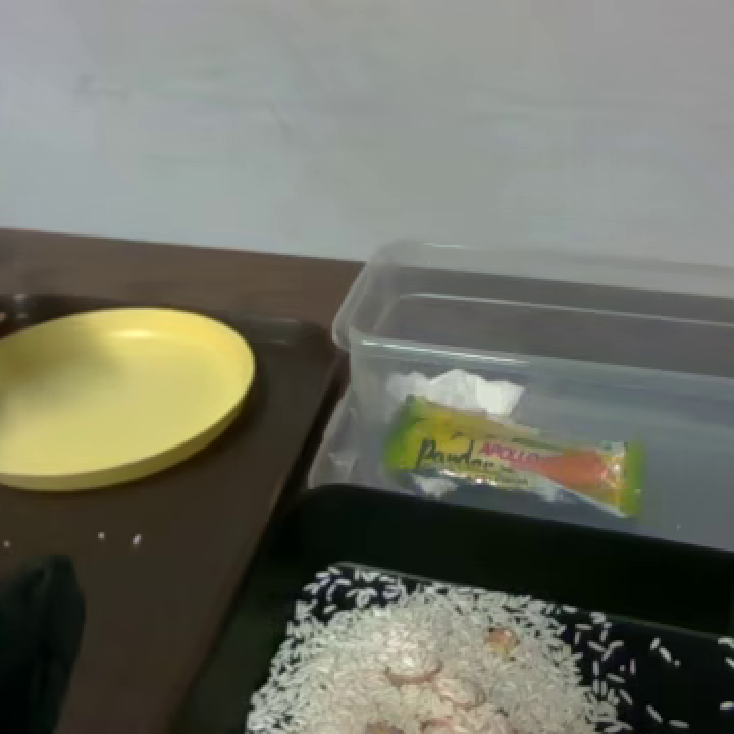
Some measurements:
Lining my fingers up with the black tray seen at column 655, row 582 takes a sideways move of 10.9 cm to the right.
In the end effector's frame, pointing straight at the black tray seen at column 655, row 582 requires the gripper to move down.
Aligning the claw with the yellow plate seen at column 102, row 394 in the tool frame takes 18.7 cm to the left and 12.1 cm down.
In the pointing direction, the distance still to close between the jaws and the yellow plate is 30.1 cm.
